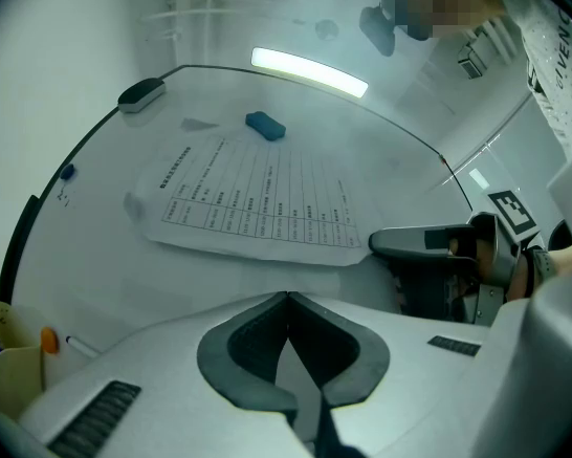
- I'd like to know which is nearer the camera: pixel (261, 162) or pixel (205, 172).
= pixel (205, 172)
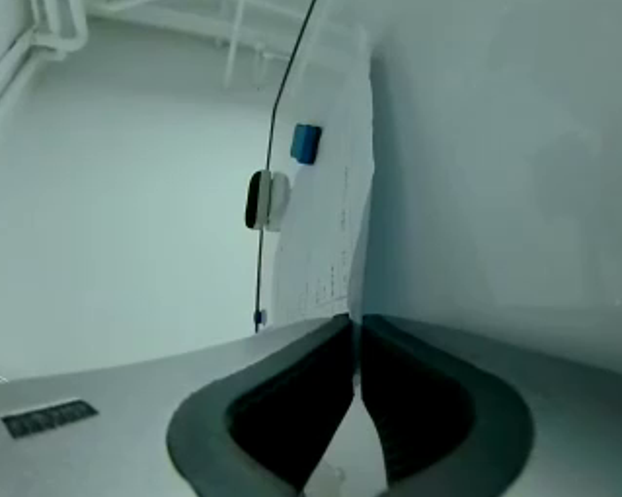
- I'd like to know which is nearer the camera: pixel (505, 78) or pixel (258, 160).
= pixel (505, 78)
